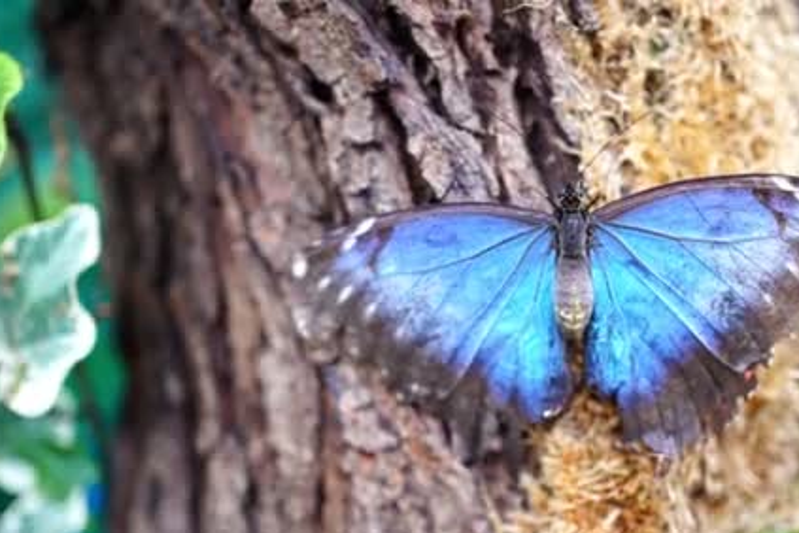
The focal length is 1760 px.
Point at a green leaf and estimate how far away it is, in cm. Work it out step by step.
Position in the image: (31, 309)
Edge pixels: (2, 401), (68, 206)
Apparent size = √((68 − 2)² + (401 − 206)²) = 206 px
Real size ≈ 4.2 cm
Depth = focal length × real size / apparent size = 1760 × 4.2 / 206 = 35.9 cm
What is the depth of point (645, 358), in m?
0.34
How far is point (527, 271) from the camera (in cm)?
33.6
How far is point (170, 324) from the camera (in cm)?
40.5
